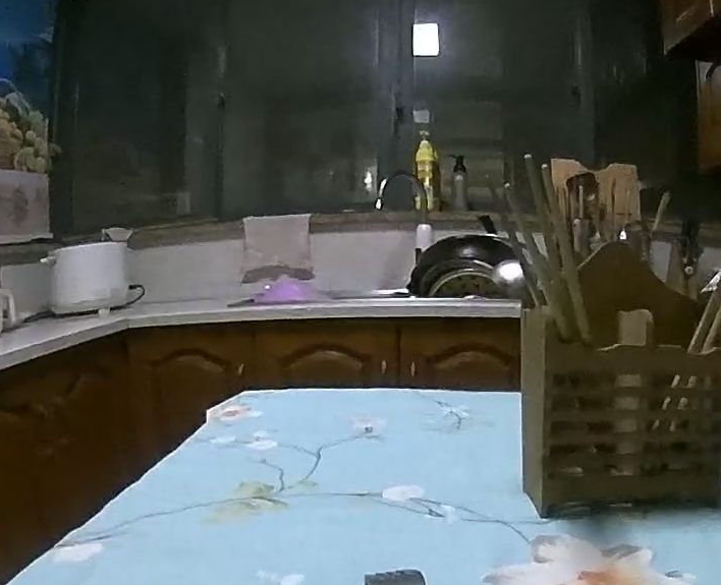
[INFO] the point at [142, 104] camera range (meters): 2.27
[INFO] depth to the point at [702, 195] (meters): 1.99
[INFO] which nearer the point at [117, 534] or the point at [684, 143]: point at [117, 534]
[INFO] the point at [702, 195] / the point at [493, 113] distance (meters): 0.78
